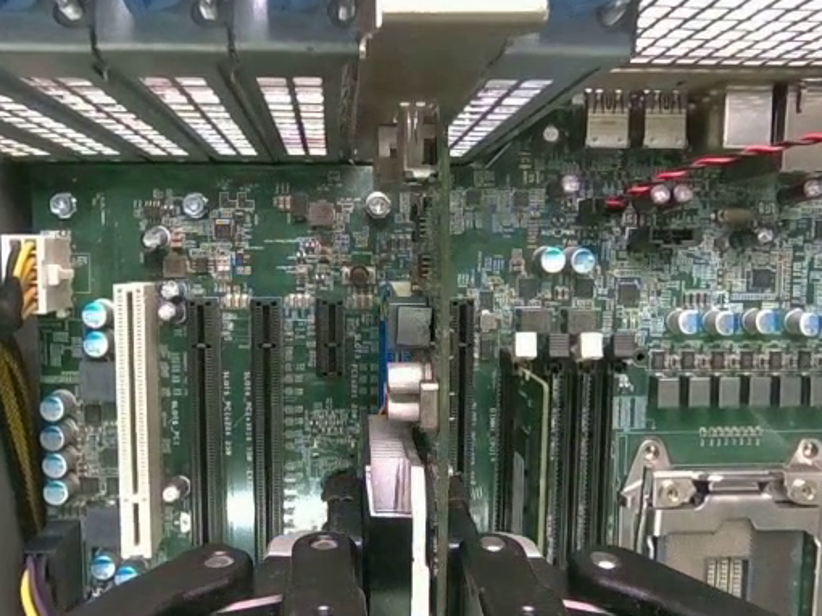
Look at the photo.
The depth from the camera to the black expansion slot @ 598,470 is 21 centimeters.
